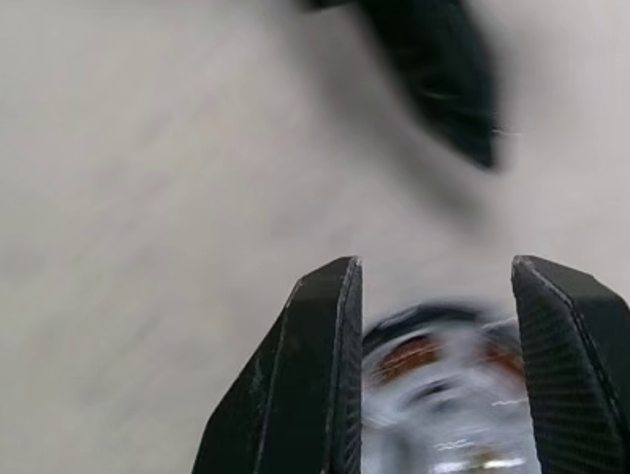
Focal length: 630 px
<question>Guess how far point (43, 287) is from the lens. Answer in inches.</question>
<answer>Roughly 6.9 inches from the viewpoint.</answer>
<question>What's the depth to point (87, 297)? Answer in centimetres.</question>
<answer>Somewhere near 17.5 centimetres.</answer>
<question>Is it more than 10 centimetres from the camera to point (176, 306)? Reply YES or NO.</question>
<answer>YES</answer>
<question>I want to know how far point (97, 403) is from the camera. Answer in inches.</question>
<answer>I'd estimate 6.3 inches.</answer>
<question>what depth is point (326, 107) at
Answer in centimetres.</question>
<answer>It's about 22.6 centimetres away.</answer>
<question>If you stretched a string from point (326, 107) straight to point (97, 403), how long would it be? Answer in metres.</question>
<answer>Around 0.125 metres.</answer>
